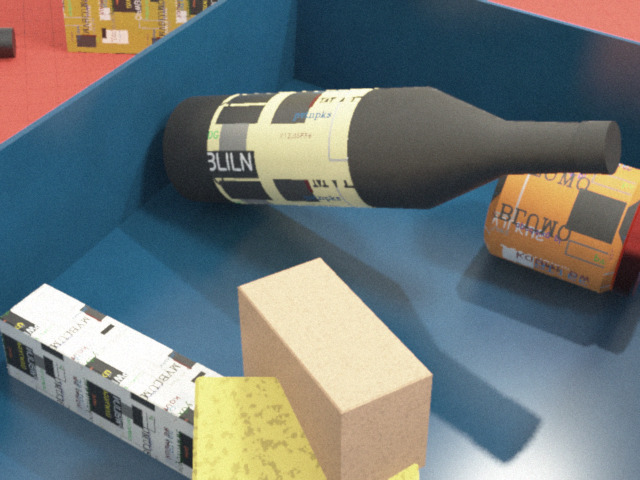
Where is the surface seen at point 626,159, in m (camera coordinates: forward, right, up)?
(0.767, 0.236, 0.062)

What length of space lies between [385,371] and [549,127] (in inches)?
7.99

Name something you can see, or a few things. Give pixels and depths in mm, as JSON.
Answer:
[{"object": "box", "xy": [337, 372], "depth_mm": 436}]

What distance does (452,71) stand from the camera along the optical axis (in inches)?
31.43

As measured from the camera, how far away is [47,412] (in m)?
0.564

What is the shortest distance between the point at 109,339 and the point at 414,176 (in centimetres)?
20.0

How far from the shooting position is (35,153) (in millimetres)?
588

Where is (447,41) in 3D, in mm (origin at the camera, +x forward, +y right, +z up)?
(786, 101, 157)

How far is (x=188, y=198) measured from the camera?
0.709 m

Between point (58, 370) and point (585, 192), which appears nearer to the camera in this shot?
point (58, 370)

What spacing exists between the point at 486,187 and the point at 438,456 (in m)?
0.272

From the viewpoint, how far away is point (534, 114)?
30.86 inches

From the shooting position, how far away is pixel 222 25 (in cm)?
73.5

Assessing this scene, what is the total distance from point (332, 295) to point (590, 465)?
0.636 ft

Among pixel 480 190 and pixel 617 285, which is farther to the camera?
pixel 480 190

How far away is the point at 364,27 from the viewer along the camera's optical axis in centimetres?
81.6

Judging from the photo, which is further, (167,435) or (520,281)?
(520,281)

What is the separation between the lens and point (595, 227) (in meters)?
0.624
